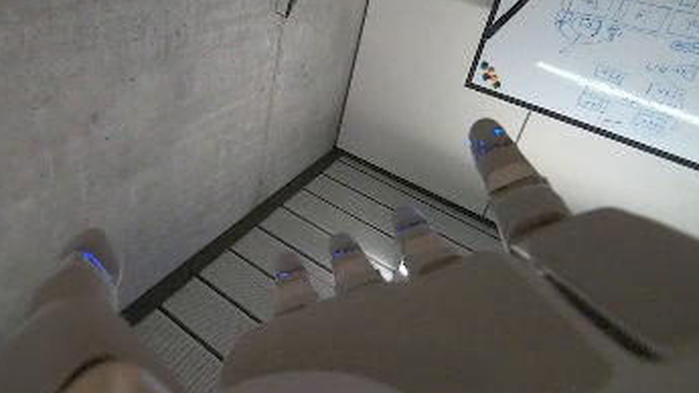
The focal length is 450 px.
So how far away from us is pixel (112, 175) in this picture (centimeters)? I'd estimate 119.6 centimeters.
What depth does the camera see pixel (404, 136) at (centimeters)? Somewhere near 253.8 centimeters.
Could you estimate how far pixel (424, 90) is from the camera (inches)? Roughly 94.2 inches from the viewpoint.
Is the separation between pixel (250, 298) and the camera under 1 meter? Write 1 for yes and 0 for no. 0
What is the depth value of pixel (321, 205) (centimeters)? The camera is 229.7 centimeters from pixel (321, 205).
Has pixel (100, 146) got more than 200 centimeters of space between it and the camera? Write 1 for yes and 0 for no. 0
